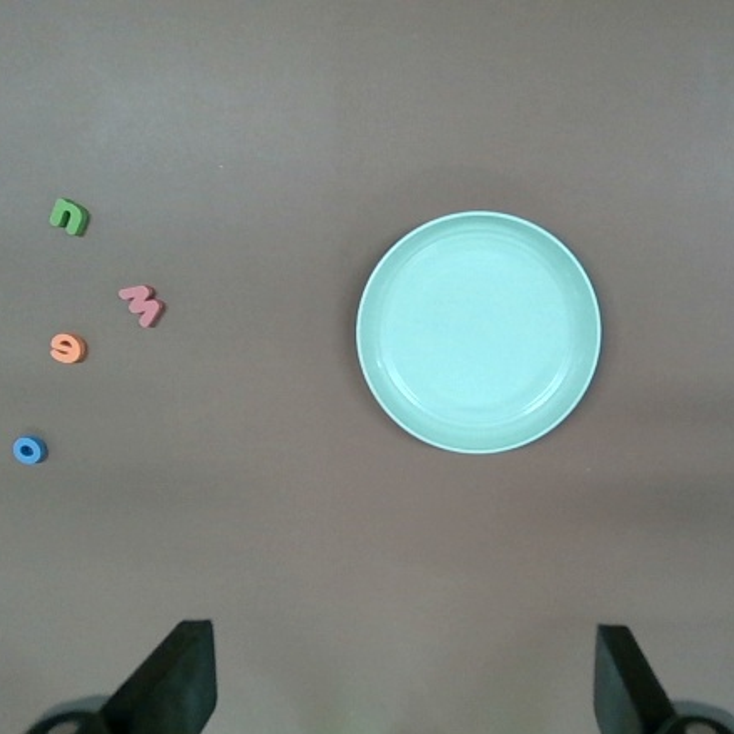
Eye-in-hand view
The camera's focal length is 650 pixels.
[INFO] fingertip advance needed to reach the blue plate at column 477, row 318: 39.1 cm.
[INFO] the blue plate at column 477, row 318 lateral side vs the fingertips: Right.
